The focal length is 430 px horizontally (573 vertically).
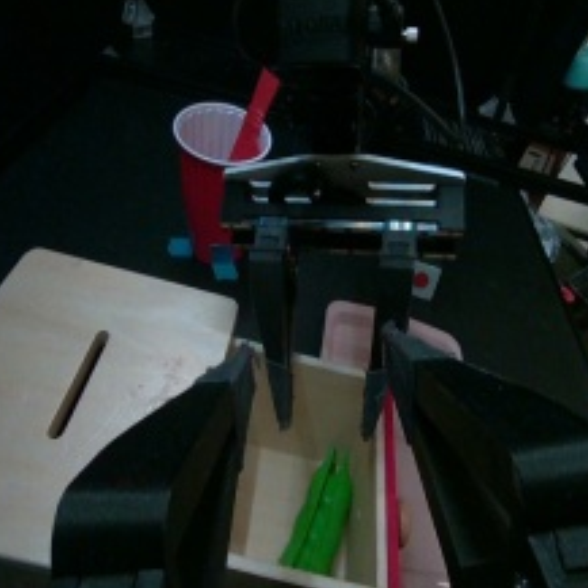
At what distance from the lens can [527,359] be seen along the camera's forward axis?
43.5 cm

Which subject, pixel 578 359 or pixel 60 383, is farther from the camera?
pixel 578 359

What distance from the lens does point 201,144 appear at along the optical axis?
16.78 inches

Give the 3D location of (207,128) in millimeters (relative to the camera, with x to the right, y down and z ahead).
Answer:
(-87, -125, 429)

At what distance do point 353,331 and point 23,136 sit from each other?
0.424 m

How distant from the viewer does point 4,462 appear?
20.6 centimetres

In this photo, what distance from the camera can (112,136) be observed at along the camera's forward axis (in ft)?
1.786

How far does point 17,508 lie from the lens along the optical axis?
0.645 feet

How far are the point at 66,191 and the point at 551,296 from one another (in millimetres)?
571

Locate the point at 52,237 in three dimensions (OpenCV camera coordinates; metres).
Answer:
(-0.242, -0.043, 0.434)

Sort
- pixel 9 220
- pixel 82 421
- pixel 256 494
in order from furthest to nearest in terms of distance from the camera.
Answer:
1. pixel 9 220
2. pixel 256 494
3. pixel 82 421

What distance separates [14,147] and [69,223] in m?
0.125

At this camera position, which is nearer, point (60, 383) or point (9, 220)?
point (60, 383)

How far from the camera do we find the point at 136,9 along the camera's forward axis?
28.11 inches

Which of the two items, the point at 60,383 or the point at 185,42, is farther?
the point at 185,42

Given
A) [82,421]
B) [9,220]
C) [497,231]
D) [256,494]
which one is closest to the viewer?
[82,421]

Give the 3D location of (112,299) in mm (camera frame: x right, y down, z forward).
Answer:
(-112, 2, 267)

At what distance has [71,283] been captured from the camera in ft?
0.880

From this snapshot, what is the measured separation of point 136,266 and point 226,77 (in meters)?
0.343

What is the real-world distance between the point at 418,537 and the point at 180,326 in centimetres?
20.7

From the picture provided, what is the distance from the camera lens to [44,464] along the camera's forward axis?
0.683 ft

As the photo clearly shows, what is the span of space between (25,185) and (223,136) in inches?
8.81

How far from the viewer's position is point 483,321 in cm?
45.8
